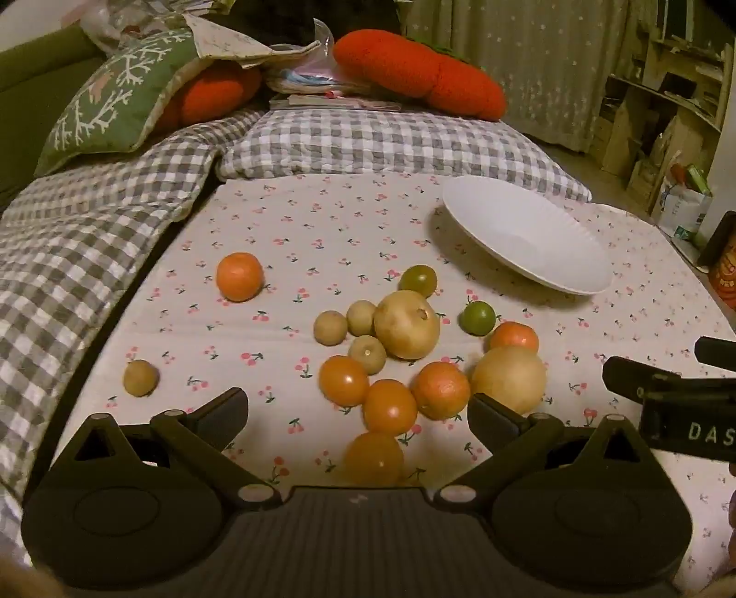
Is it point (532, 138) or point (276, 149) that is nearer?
point (276, 149)

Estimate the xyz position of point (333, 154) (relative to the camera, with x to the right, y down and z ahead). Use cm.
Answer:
(-3.4, -22.8, 44.9)

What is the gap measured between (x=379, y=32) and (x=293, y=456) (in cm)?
71.6

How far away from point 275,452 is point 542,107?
2382 mm

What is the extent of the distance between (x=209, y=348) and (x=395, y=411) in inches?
6.00

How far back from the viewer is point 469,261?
33.3 centimetres

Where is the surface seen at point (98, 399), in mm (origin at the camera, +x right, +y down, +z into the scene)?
(-206, 67, 209)

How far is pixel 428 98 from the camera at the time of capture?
1.665ft

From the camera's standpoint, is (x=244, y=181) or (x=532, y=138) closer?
(x=244, y=181)

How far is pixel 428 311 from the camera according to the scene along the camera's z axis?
0.24 meters

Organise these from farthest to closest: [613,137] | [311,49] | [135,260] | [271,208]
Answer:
[613,137]
[311,49]
[271,208]
[135,260]

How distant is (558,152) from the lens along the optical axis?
1825mm

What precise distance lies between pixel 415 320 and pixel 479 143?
38.3cm

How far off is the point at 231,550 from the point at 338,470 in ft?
0.52

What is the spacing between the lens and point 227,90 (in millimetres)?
500

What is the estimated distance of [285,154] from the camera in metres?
0.44

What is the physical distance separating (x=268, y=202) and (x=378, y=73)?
12.35 inches

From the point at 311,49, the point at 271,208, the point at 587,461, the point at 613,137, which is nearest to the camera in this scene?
the point at 587,461

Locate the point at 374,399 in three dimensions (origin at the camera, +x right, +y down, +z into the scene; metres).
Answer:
(0.010, 0.050, 0.201)

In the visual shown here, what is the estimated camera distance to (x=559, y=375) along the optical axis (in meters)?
0.24

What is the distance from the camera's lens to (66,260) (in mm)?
241

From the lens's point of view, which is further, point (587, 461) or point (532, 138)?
point (532, 138)

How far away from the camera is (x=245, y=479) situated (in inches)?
2.53
